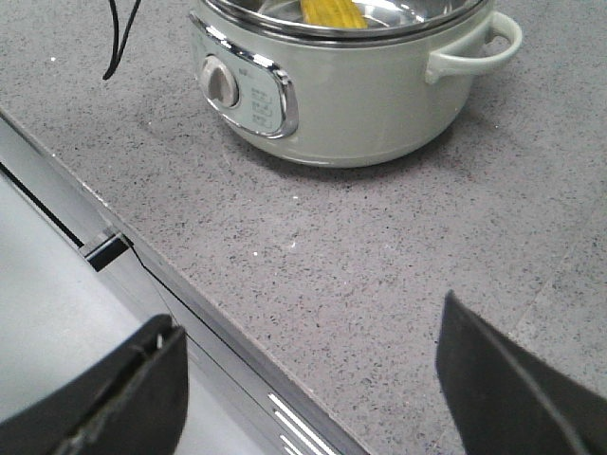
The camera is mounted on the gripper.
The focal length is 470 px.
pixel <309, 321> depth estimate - 13.0 inches.
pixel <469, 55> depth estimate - 12.9 inches.
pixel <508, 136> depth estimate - 17.1 inches.
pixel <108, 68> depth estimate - 19.0 inches.
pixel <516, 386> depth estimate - 3.1 inches.
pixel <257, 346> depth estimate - 12.6 inches.
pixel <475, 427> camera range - 3.7 inches.
